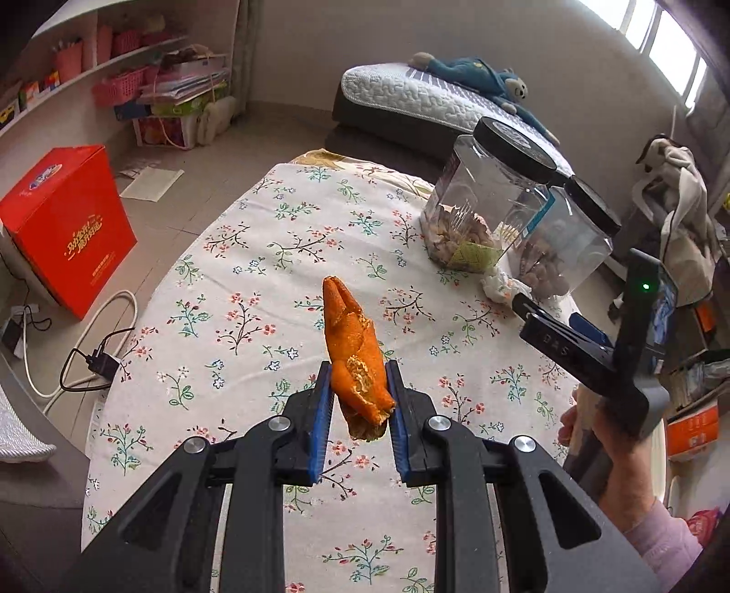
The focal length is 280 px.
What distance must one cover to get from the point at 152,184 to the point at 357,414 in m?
0.971

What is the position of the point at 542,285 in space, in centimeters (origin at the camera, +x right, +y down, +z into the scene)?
(24.7, -2.3, 32.3)

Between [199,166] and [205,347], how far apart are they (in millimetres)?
835

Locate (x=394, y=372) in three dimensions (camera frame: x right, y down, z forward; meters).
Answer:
(0.014, 0.027, 0.106)

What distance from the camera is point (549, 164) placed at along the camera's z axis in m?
0.202

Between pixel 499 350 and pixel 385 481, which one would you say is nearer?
pixel 385 481

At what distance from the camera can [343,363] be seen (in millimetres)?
106

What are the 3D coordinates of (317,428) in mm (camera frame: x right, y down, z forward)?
(-13, 38, 79)

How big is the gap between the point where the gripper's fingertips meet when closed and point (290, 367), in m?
0.101

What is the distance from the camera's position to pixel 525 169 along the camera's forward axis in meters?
0.199

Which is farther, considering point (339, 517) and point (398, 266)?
point (398, 266)

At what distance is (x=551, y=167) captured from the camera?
19.9cm

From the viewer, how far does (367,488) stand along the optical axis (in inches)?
6.89

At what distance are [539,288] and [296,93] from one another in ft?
3.764

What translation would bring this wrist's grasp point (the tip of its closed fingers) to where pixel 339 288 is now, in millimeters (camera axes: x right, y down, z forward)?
(-9, -41, -1)

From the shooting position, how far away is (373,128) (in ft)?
1.638

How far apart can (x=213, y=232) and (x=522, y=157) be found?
1.053 feet

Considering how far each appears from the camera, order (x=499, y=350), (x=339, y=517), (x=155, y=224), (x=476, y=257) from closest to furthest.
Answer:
(x=339, y=517) → (x=499, y=350) → (x=476, y=257) → (x=155, y=224)

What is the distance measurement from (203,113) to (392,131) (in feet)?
2.441

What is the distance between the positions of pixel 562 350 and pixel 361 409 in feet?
0.495

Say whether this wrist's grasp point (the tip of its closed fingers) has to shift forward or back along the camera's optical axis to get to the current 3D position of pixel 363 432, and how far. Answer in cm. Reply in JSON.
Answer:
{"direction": "back", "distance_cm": 3.1}

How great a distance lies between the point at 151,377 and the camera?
0.177 meters

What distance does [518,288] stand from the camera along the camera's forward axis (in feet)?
0.909

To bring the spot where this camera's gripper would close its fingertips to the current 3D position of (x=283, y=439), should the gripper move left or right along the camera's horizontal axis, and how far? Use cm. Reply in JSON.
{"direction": "left", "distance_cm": 2.2}

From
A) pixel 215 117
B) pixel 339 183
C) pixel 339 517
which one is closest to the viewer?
pixel 339 517

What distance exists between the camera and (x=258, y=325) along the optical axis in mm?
230

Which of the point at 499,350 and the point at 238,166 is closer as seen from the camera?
the point at 499,350
